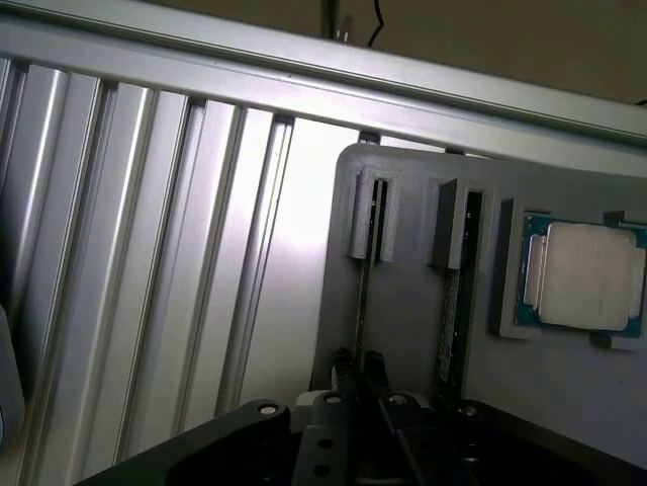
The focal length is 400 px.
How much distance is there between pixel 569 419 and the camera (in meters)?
0.17

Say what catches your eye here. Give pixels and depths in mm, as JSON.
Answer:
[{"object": "processor chip", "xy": [586, 278], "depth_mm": 159}, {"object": "grey holder", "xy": [404, 304], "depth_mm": 171}, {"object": "ram", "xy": [362, 304], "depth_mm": 169}]

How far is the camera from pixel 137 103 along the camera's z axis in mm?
176

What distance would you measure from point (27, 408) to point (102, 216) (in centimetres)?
9.0

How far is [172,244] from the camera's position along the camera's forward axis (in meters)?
0.18

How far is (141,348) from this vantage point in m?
0.18

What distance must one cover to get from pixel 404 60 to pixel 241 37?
0.244 feet

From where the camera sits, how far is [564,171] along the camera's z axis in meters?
0.17

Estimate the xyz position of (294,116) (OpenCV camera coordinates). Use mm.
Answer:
(-13, -59, 179)

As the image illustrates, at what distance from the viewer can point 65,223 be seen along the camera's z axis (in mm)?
174

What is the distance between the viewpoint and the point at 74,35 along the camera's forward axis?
17.8 centimetres

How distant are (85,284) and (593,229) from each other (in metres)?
0.22

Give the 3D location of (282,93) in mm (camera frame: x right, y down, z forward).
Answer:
(-18, -69, 178)

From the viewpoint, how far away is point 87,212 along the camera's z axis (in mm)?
177

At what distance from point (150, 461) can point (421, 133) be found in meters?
0.16
